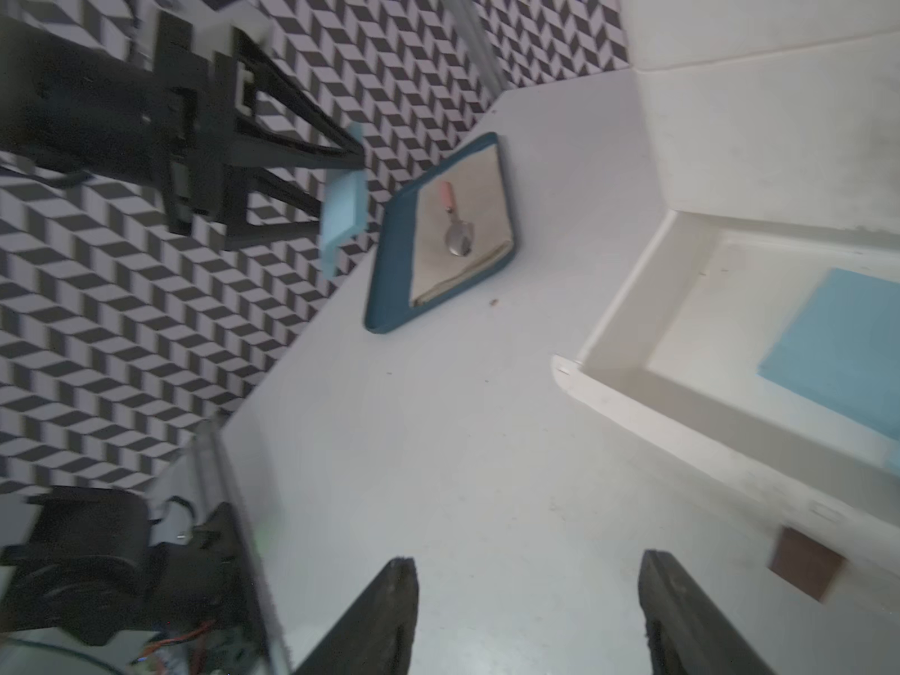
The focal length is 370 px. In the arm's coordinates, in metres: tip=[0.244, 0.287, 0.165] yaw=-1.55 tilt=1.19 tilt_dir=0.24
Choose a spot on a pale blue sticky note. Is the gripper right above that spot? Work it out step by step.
Pale blue sticky note: pixel (864, 352)
Spot straight below the gripper: (635, 625)
Gap right in the picture ~ 0.142 m
Gap up in the picture ~ 0.103 m
Picture right, in the arm's axes = (cos(yaw), sin(yaw)) = (cos(-1.55), sin(-1.55)) = (0.021, -1.000)
Picture up, in the arm's axes = (-sin(yaw), cos(yaw)) = (1.000, 0.021)
Move = gap right * picture right + gap up * picture up = 0.142 * (0.021, -1.000) + 0.103 * (1.000, 0.021) = (0.106, -0.140) m
Goal = tip + move = (0.244, 0.287) + (0.106, -0.140) = (0.350, 0.147) m
Distance to move = sqrt(0.106**2 + (-0.140)**2) = 0.176 m
Lined up (within 0.02 m)? 0.176 >= 0.02, so no
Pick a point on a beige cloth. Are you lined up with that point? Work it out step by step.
Beige cloth: pixel (440, 270)
Spot straight below the gripper: (635, 625)
Gap right in the picture ~ -0.150 m
Gap up in the picture ~ 0.321 m
Picture right, in the arm's axes = (cos(yaw), sin(yaw)) = (cos(-1.55), sin(-1.55)) = (0.021, -1.000)
Picture up, in the arm's axes = (-sin(yaw), cos(yaw)) = (1.000, 0.021)
Move = gap right * picture right + gap up * picture up = -0.150 * (0.021, -1.000) + 0.321 * (1.000, 0.021) = (0.318, 0.157) m
Goal = tip + move = (0.244, 0.287) + (0.318, 0.157) = (0.562, 0.444) m
Distance to move = sqrt(0.318**2 + 0.157**2) = 0.355 m
Lined up (within 0.02 m)? 0.355 >= 0.02, so no
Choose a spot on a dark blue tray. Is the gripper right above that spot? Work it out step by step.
Dark blue tray: pixel (387, 313)
Spot straight below the gripper: (635, 625)
Gap right in the picture ~ -0.233 m
Gap up in the picture ~ 0.302 m
Picture right, in the arm's axes = (cos(yaw), sin(yaw)) = (cos(-1.55), sin(-1.55)) = (0.021, -1.000)
Picture up, in the arm's axes = (-sin(yaw), cos(yaw)) = (1.000, 0.021)
Move = gap right * picture right + gap up * picture up = -0.233 * (0.021, -1.000) + 0.302 * (1.000, 0.021) = (0.297, 0.239) m
Goal = tip + move = (0.244, 0.287) + (0.297, 0.239) = (0.541, 0.526) m
Distance to move = sqrt(0.297**2 + 0.239**2) = 0.381 m
Lined up (within 0.02 m)? 0.381 >= 0.02, so no
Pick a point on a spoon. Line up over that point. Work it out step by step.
Spoon: pixel (462, 233)
Spot straight below the gripper: (635, 625)
Gap right in the picture ~ -0.121 m
Gap up in the picture ~ 0.366 m
Picture right, in the arm's axes = (cos(yaw), sin(yaw)) = (cos(-1.55), sin(-1.55)) = (0.021, -1.000)
Picture up, in the arm's axes = (-sin(yaw), cos(yaw)) = (1.000, 0.021)
Move = gap right * picture right + gap up * picture up = -0.121 * (0.021, -1.000) + 0.366 * (1.000, 0.021) = (0.363, 0.129) m
Goal = tip + move = (0.244, 0.287) + (0.363, 0.129) = (0.607, 0.416) m
Distance to move = sqrt(0.363**2 + 0.129**2) = 0.385 m
Already lined up (within 0.02 m)? 0.385 >= 0.02, so no
